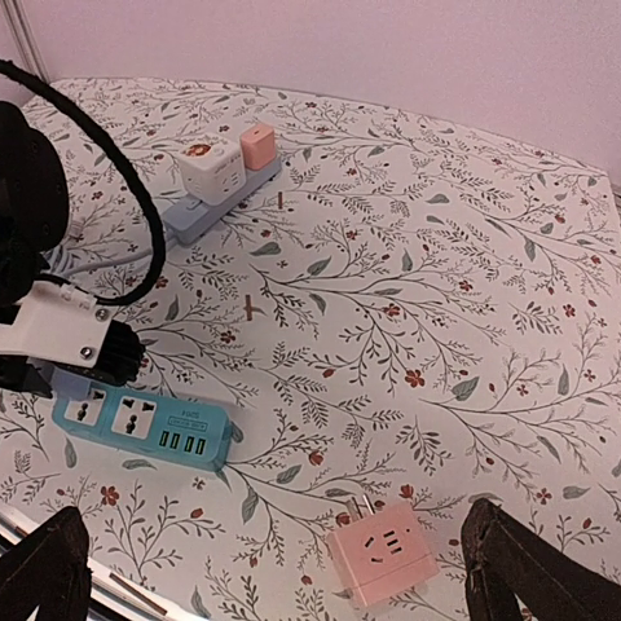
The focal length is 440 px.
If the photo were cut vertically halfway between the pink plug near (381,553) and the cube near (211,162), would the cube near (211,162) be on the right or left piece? left
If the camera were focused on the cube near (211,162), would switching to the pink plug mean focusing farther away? no
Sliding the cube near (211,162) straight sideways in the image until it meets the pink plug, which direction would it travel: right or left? right
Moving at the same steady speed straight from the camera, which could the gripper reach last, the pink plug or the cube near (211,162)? the cube
